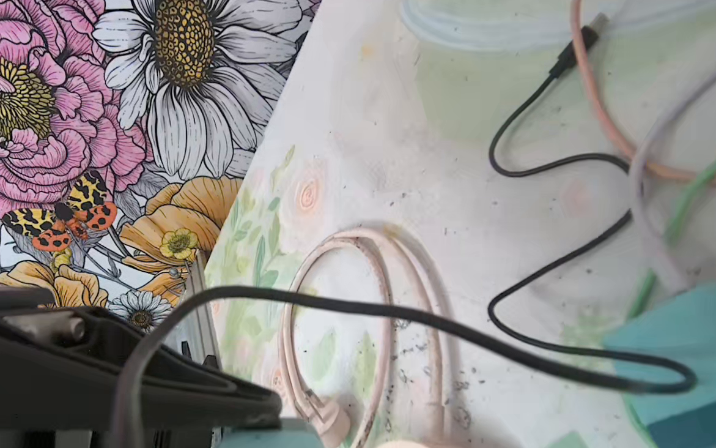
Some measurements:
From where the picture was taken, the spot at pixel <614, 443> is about 18.3 centimetres away.
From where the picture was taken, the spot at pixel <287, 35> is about 57.5 centimetres away.
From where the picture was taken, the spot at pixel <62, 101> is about 48.2 centimetres away.
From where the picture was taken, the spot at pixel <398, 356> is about 27.6 centimetres away.
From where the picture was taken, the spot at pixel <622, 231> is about 20.7 centimetres away.
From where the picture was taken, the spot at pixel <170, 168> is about 58.3 centimetres away.
